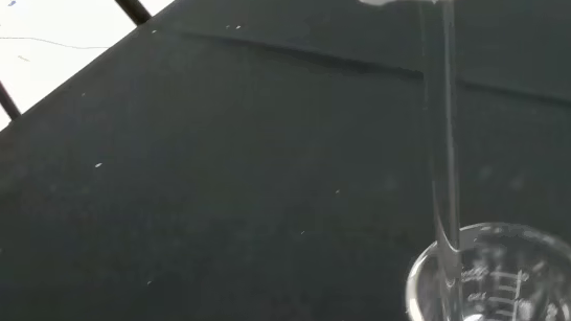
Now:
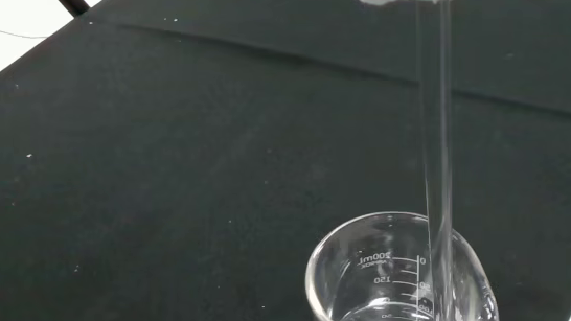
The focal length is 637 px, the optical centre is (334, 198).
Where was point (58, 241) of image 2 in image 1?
[129, 252]
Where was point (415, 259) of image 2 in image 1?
[516, 275]
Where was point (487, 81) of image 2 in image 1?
[567, 83]
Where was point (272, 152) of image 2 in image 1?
[342, 160]
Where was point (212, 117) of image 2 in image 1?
[279, 125]
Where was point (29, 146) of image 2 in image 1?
[98, 156]
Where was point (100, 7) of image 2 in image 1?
[162, 16]
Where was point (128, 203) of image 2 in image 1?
[197, 213]
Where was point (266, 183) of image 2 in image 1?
[337, 192]
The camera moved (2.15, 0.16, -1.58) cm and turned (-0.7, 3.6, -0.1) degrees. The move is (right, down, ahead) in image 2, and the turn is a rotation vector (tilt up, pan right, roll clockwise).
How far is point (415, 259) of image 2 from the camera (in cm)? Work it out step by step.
Same point in image 1: (516, 275)
Lens distortion: small
With the camera's turn undone = (516, 275) rotated by (0.7, -3.6, 0.1) degrees = (473, 266)
Shift in x = 473 − 415 = 58 px
Pixels from centre = 473 − 334 = 139 px
Depth = (focal length × move right − pixels from centre × move ahead) ÷ shift = (637 × 2.15 − 139 × (-1.58)) ÷ 58 = (1369.55 − (-219.62)) ÷ 58 = 1589.17 ÷ 58 = 27.4 cm
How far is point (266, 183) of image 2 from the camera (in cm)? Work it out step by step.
Same point in image 1: (337, 192)
Lens distortion: small
With the camera's turn undone = (337, 192) rotated by (0.7, -3.6, 0.1) degrees = (297, 184)
Shift in x = 297 − 266 = 31 px
Pixels from centre = 297 − 334 = -37 px
Depth = (focal length × move right − pixels from centre × move ahead) ÷ shift = (637 × 2.15 − (-37) × (-1.58)) ÷ 31 = (1369.55 − 58.46) ÷ 31 = 1311.09 ÷ 31 = 42.3 cm
